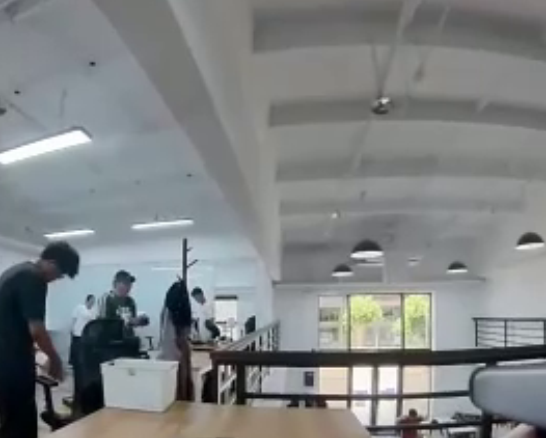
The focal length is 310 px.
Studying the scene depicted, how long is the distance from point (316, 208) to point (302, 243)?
70.8 centimetres

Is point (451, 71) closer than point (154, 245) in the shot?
Yes

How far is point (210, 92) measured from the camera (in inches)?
50.18

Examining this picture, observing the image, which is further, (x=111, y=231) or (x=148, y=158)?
(x=111, y=231)

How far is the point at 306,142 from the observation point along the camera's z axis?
4369mm

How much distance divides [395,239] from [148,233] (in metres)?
4.743

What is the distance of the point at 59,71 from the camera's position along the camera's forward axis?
2462 millimetres

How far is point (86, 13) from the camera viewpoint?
2.012m

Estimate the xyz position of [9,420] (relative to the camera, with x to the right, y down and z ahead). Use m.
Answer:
(-1.519, 1.131, 1.154)

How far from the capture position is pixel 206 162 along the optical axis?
184.5 centimetres

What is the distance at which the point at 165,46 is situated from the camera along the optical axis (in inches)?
39.27

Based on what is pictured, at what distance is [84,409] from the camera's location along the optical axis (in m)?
1.344

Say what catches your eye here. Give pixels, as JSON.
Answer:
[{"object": "table", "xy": [194, 434]}]

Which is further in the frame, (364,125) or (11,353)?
(364,125)

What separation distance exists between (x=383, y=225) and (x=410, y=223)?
57.1 centimetres

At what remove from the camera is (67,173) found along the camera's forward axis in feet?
13.610

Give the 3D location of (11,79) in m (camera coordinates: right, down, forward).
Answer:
(-2.377, -1.483, 2.320)

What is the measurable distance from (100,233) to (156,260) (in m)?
1.250
